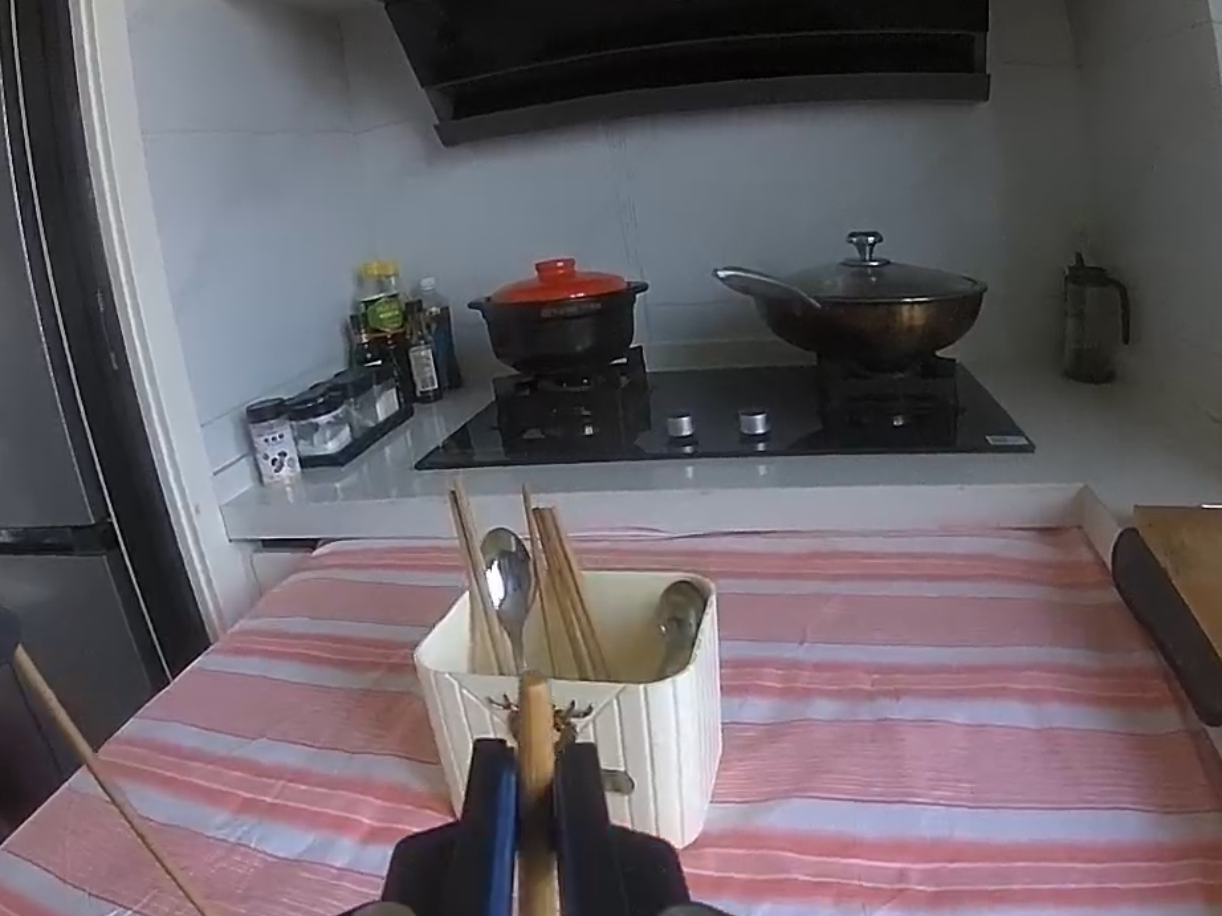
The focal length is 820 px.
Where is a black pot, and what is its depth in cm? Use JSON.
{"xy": [532, 332], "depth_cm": 105.4}
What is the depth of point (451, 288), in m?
1.398
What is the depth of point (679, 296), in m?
1.293
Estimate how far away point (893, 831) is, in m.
0.421
